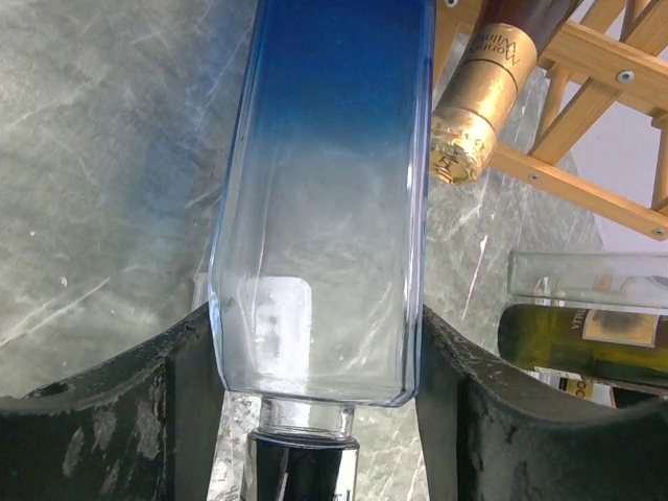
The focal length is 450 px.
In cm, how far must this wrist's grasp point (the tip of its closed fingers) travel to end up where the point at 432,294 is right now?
26.1

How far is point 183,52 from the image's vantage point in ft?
0.721

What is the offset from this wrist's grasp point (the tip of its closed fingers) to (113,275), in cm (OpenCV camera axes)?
(-9.3, -0.8, 4.9)

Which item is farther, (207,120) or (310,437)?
(207,120)

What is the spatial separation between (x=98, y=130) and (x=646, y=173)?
75.1cm

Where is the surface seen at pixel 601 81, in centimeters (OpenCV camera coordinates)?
(15.0, -9.5, 24.9)

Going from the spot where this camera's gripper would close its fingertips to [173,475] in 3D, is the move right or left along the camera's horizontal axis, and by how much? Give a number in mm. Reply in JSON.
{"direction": "left", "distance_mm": 28}

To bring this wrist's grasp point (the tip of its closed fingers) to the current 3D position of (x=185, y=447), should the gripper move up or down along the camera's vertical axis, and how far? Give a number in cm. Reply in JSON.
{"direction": "down", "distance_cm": 2.3}

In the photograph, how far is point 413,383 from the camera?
0.383ft

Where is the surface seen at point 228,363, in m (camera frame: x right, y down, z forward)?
(-0.028, 0.029, 0.117)

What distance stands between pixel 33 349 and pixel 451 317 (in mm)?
334

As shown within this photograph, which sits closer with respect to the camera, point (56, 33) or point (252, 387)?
point (252, 387)

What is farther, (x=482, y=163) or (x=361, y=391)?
(x=482, y=163)

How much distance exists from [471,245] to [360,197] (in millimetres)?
347

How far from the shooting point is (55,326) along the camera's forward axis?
18.2cm

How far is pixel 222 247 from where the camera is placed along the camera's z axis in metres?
0.121

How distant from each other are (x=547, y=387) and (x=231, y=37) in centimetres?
23.2

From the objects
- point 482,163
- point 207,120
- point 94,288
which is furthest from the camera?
point 207,120

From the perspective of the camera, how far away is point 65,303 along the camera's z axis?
184 millimetres

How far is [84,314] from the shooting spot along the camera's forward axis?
0.621 feet

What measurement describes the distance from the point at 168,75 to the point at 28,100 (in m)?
0.062

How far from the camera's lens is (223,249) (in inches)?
4.74

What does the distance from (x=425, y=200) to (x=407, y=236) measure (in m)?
0.012

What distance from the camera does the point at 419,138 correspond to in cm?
12.8

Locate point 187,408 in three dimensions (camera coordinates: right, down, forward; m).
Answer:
(-0.031, 0.033, 0.095)

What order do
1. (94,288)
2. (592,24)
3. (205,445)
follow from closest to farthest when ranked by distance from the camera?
1. (205,445)
2. (94,288)
3. (592,24)

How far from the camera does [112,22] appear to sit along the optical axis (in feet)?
0.642
